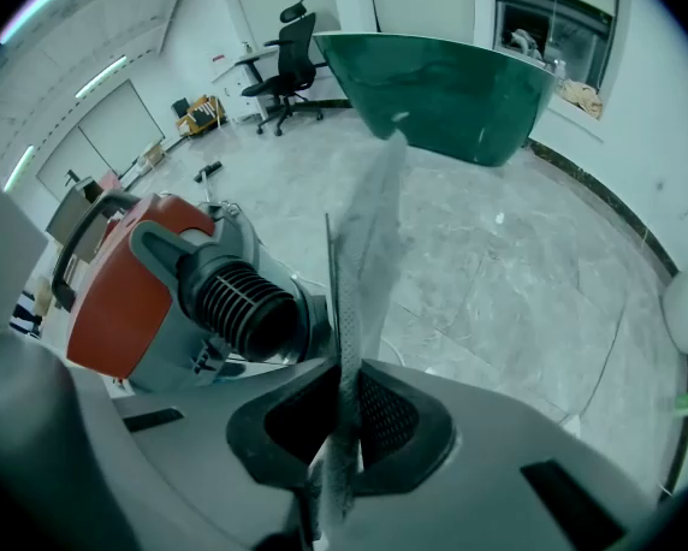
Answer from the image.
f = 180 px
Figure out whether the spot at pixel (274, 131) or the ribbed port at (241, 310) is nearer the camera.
the ribbed port at (241, 310)
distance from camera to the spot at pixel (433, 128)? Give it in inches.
25.9 in
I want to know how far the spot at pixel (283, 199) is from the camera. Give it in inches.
30.3 in
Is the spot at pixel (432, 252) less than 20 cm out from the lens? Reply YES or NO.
NO
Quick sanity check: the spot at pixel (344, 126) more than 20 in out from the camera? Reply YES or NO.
YES
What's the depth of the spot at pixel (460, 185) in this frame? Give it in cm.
64.1 cm
